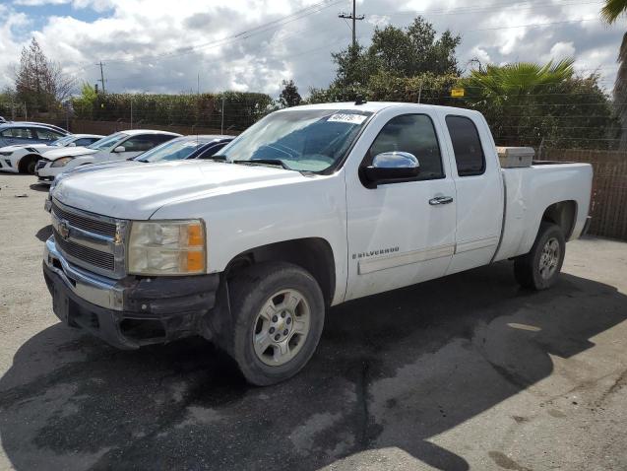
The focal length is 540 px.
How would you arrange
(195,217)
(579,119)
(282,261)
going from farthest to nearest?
(579,119)
(282,261)
(195,217)

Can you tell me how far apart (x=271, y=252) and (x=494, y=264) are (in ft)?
15.3

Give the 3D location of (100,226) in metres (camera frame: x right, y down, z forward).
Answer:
(-1.29, -0.06, 3.26)

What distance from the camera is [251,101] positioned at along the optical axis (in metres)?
24.5

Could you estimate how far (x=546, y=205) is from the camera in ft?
19.1

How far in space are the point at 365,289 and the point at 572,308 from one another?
2.86 m

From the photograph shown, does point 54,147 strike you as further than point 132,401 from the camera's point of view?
Yes

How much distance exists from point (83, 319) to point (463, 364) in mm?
2813

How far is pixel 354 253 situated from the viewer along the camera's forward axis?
3.90m

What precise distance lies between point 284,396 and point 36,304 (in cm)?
286

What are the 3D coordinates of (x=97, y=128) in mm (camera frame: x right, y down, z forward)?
(-12498, -6191, 31089)

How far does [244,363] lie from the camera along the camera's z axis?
3475 millimetres

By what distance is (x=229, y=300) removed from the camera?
11.2ft

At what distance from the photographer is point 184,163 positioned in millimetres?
4474

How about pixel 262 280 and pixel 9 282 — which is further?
pixel 9 282

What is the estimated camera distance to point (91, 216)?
332 centimetres

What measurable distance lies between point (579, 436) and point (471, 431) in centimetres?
66

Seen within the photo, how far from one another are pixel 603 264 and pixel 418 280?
15.6 ft

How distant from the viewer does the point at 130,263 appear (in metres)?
3.12

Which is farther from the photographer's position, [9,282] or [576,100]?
[576,100]

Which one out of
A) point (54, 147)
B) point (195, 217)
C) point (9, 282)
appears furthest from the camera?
point (54, 147)

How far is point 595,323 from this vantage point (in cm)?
531

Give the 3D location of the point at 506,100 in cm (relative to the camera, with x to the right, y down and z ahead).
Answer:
(440, -309, 1223)
